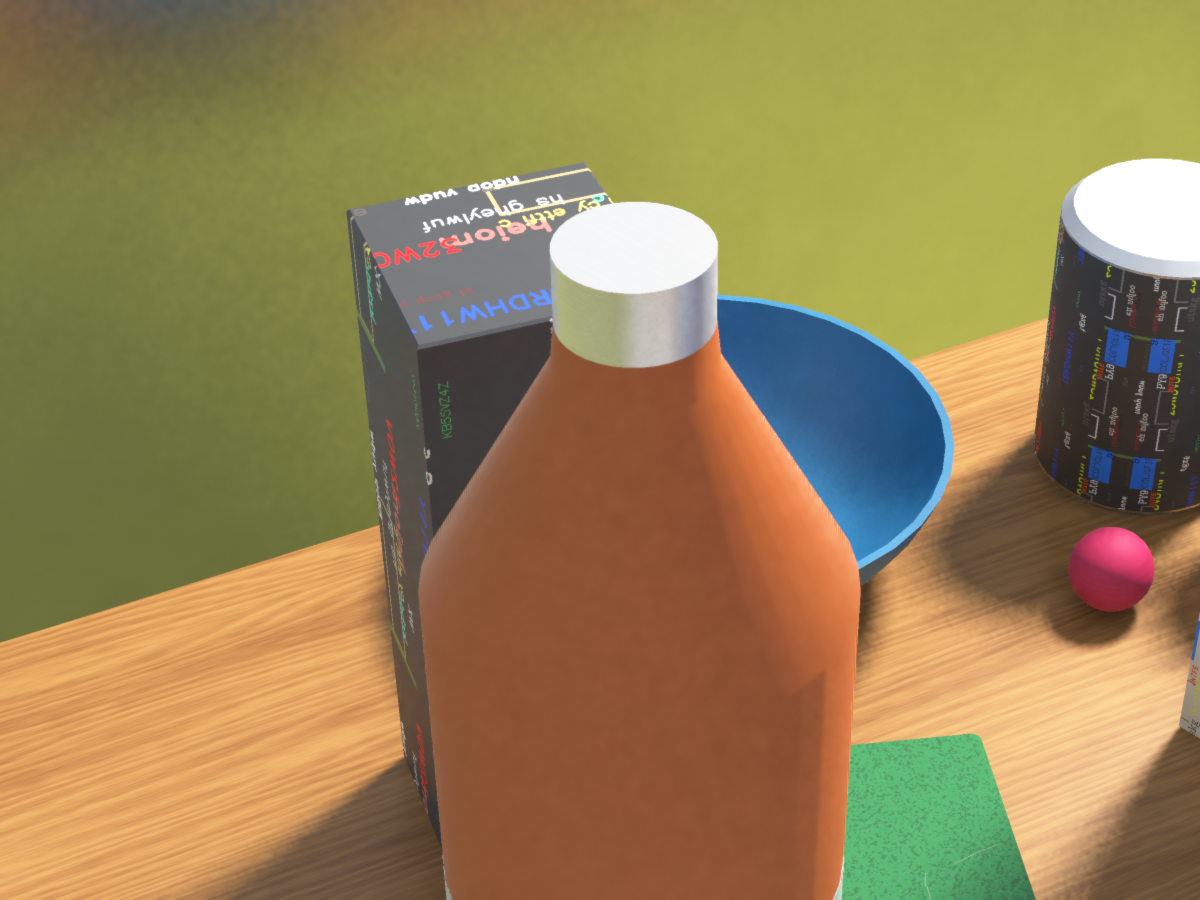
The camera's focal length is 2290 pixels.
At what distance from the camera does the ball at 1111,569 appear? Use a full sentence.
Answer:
In camera coordinates, the ball at 1111,569 has a depth of 77.2 cm.
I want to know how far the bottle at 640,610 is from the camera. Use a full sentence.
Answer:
As far as I can tell, the bottle at 640,610 is 41.8 cm from the camera.
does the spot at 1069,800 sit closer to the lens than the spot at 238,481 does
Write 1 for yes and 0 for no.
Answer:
1
